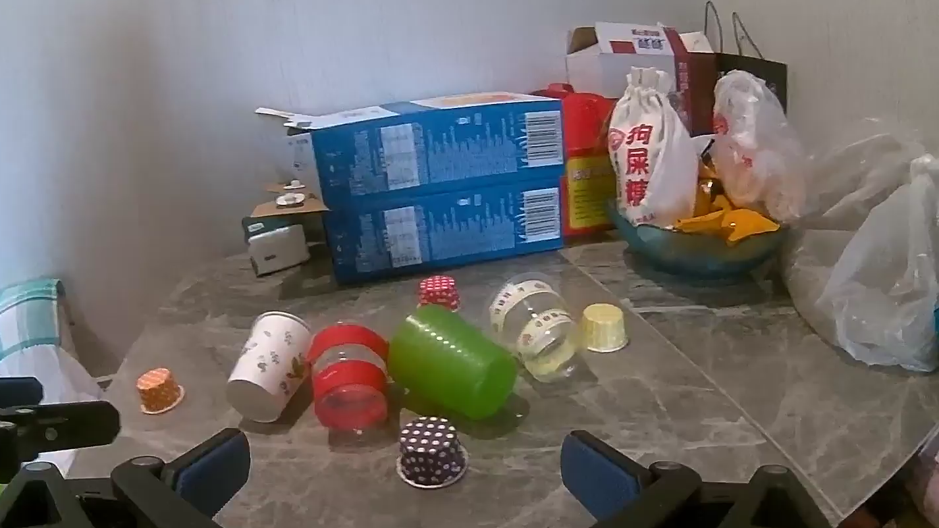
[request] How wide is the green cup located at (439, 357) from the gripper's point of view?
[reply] around 6 cm
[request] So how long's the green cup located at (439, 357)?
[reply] around 10 cm
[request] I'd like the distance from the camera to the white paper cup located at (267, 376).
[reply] around 38 cm
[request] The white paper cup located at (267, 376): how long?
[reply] around 10 cm
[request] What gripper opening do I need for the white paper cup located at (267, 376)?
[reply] around 6 cm
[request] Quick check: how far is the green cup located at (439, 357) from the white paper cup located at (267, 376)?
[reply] around 14 cm
